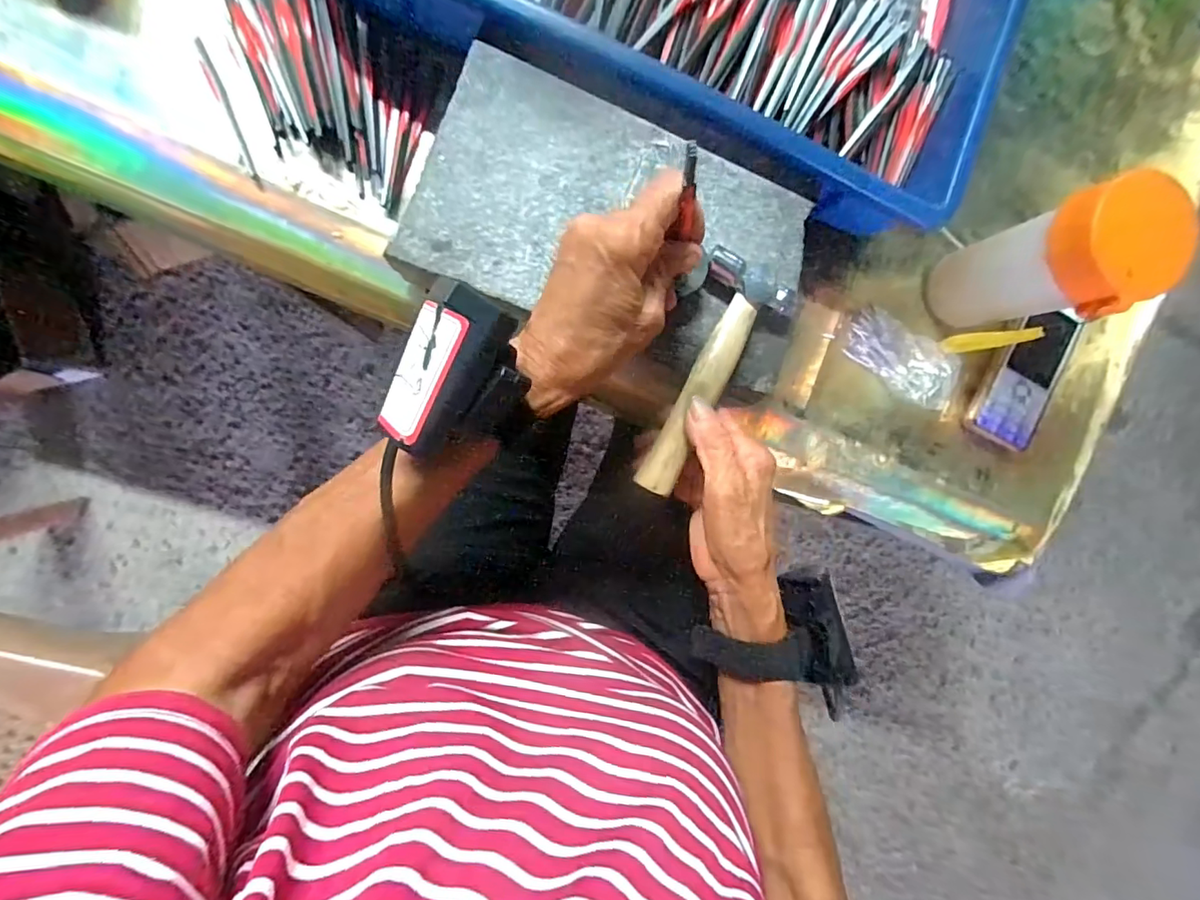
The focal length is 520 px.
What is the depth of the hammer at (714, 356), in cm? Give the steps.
Edges: (758, 286), (633, 481)
Actual span across the line of sight ≈ 14.1 cm
Apparent span = √((758 - 633)² + (481 - 286)²) = 232 px
Distance = focal length · actual span / apparent span = 520 · 14.1 / 232 = 31.6 cm
